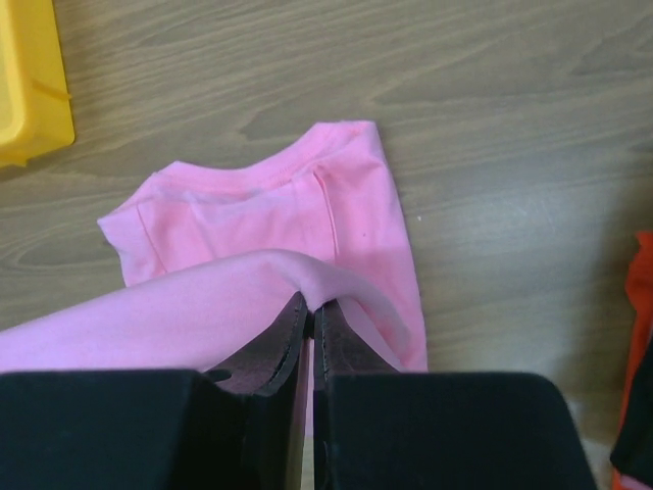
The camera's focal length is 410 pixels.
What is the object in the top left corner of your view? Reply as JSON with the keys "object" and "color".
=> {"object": "plastic container", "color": "yellow"}
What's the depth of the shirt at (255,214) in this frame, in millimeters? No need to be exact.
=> 298
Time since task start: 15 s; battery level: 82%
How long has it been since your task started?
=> 15 s
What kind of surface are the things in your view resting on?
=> A wood-grain surface
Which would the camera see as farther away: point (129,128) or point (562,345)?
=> point (129,128)
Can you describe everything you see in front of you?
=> I see a pink garment, probably a shirt, with part of its fabric pinched between my dark gripper jaws. It is on a brownish-grey wood-grain surface. Part of a yellow plastic container shows at the top left, and something orange-red and black is at the right edge.
